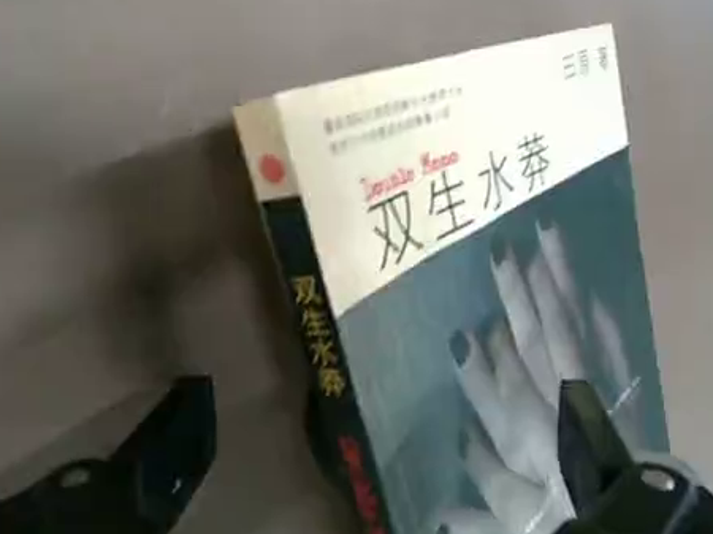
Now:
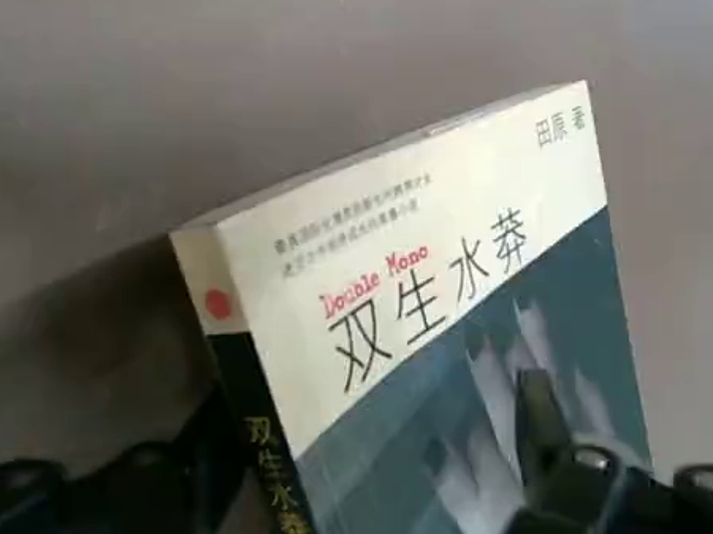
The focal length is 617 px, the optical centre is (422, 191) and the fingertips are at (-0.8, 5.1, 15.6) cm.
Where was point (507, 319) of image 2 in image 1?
[529, 235]
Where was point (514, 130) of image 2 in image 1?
[541, 60]
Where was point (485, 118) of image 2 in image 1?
[515, 46]
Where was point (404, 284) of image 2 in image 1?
[436, 183]
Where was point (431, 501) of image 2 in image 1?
[455, 387]
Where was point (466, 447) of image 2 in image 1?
[487, 344]
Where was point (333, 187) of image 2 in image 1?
[376, 84]
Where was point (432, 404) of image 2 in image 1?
[458, 299]
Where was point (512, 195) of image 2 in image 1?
[537, 121]
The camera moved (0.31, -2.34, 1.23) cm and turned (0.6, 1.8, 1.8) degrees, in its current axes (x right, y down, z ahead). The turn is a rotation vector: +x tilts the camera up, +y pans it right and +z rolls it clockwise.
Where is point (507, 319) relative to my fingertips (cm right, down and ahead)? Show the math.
In image 1: (529, 235)
Lens distortion: small
Corrected for the turn = (529, 235) rotated by (-0.6, -1.8, -1.8) degrees = (511, 238)
Disparity in y = 238 - 319 = -81 px
Pixels from centre = 238 - 191 = 47 px
Depth = (focal length * move down - pixels from centre * move ahead) / disparity = (617 * (-2.34) - 47 * 1.23) / (-81) = (-1443.78 - 57.81) / (-81) = -1501.59 / (-81) = 18.5 cm
Right of the camera = (x - centre x) * depth / focal length = (507 - 422) * 18.5 / 617 = 2.5 cm
Down from the camera = (y - centre y) * depth / focal length = (319 - 191) * 18.5 / 617 = 3.8 cm
Offset = (right, down, depth) - fingertips = (2.5, 3.8, 18.5) - (-0.8, 5.1, 15.6) = (3.3, -1.3, 2.9) cm
Between the fingers? no
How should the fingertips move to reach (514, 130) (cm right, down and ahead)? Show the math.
In image 1: (541, 60)
Lens distortion: small
Corrected for the turn = (541, 60) rotated by (-0.6, -1.8, -1.8) degrees = (517, 64)
Disparity in y = 64 - 130 = -66 px
Pixels from centre = 64 - 191 = -127 px
Depth = (focal length * move down - pixels from centre * move ahead) / disparity = (617 * (-2.34) - (-127) * 1.23) / (-66) = (-1443.78 - (-156.21)) / (-66) = -1287.57 / (-66) = 19.5 cm
Right of the camera = (x - centre x) * depth / focal length = (514 - 422) * 19.5 / 617 = 2.9 cm
Down from the camera = (y - centre y) * depth / focal length = (130 - 191) * 19.5 / 617 = -1.9 cm
Offset = (right, down, depth) - fingertips = (2.9, -1.9, 19.5) - (-0.8, 5.1, 15.6) = (3.7, -7.0, 3.9) cm
Between the fingers? no
